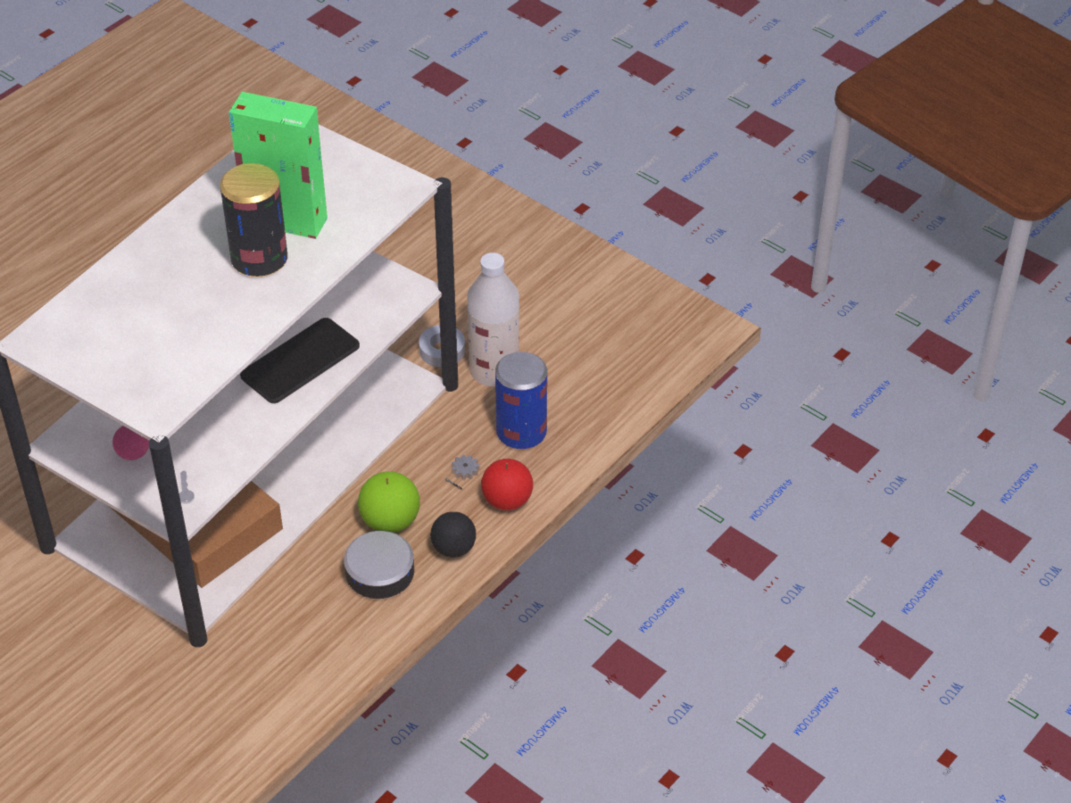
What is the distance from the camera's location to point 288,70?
125.47 inches

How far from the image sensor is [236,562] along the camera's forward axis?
2.523m

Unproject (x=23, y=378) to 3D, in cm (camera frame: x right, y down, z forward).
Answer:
(-68.4, -3.0, 274.3)

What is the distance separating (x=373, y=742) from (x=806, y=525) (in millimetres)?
824

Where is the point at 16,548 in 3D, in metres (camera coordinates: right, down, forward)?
(-0.644, 0.182, 2.549)

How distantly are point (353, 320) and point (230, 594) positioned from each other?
0.371 metres

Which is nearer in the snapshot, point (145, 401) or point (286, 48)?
point (145, 401)

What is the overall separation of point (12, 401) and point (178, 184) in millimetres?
744

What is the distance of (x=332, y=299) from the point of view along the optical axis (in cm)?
258.7

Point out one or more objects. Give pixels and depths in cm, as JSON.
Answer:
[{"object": "key", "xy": [186, 492], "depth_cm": 236.9}, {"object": "gear", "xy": [465, 467], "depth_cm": 262.8}]

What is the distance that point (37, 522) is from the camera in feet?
8.187

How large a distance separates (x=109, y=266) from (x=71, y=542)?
383 mm

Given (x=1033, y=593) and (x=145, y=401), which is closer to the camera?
(x=145, y=401)

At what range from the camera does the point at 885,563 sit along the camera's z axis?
3.385m

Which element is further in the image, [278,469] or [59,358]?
[278,469]

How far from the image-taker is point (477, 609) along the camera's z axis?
130.68 inches

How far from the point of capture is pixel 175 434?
2432mm

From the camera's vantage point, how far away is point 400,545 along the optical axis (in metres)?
2.508
